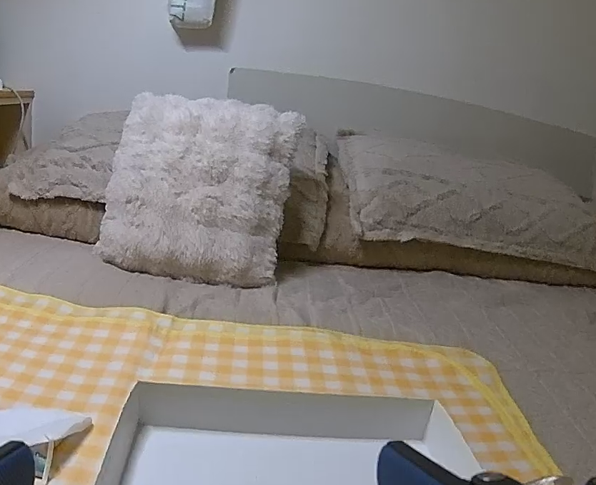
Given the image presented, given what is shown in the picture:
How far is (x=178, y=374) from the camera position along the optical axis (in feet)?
2.028

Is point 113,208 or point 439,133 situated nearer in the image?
point 113,208

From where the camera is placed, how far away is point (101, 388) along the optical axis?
22.01 inches

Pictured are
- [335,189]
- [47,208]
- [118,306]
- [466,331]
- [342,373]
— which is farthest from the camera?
[335,189]

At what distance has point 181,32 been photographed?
1.351 meters

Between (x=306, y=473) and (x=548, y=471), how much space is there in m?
0.276

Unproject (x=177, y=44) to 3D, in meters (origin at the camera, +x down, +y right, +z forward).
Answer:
(-0.545, -0.307, 1.359)

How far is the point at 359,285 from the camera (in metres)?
1.031

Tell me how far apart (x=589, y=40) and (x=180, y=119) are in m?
1.296

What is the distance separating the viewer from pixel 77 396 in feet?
1.753

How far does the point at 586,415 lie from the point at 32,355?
2.426ft

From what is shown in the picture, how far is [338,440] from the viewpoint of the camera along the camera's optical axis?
513 millimetres

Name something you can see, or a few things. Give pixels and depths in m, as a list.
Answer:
- white shallow box (270, 482): 0.439 m

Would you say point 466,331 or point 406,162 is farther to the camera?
point 406,162

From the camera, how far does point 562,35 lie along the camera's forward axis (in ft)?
4.635

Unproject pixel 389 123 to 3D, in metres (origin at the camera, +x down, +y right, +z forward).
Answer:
(-0.332, 0.258, 1.451)

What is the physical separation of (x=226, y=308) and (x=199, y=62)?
0.817 meters

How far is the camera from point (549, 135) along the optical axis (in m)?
1.487
